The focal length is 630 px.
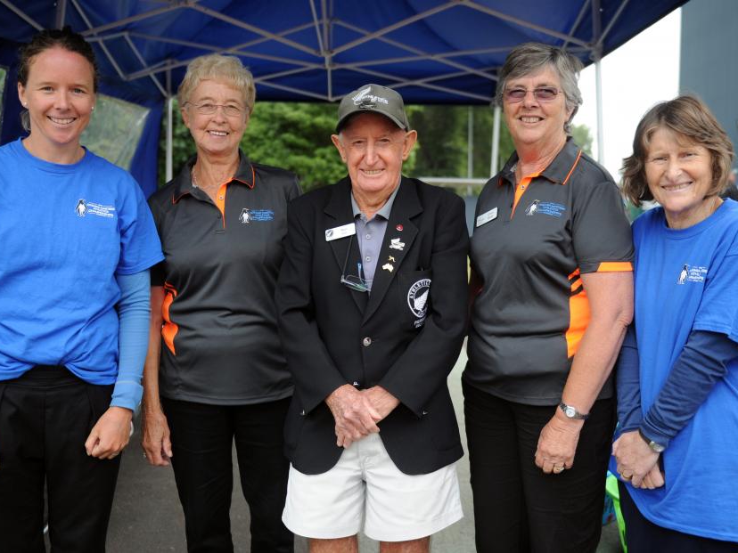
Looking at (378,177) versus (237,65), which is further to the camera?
(237,65)

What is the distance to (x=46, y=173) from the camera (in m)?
2.05

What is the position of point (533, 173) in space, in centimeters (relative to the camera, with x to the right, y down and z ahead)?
(59, -37, 226)

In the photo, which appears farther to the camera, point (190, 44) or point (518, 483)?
point (190, 44)

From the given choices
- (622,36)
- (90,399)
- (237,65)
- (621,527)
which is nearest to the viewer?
(90,399)

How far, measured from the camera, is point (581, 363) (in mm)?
2056

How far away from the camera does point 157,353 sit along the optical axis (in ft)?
8.33

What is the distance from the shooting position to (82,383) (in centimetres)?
206

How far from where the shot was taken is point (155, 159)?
670cm

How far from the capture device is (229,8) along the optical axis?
5236 millimetres

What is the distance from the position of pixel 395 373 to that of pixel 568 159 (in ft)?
3.14

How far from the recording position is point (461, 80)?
6635mm

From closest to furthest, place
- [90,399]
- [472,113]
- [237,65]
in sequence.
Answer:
[90,399], [237,65], [472,113]

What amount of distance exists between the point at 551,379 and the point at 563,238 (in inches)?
18.7

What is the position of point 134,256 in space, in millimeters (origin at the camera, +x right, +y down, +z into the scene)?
(-821, -72, 2216)

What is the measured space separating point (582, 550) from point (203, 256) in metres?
1.73

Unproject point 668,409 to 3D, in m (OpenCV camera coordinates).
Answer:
(0.88, 0.39, 1.86)

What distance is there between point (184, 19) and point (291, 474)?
4.38 m

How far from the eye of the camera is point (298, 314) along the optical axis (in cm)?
211

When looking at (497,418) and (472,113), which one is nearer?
(497,418)

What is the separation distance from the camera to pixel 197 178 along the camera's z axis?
262 centimetres

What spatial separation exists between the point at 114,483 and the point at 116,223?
901 millimetres

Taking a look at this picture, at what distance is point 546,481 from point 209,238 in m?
1.52
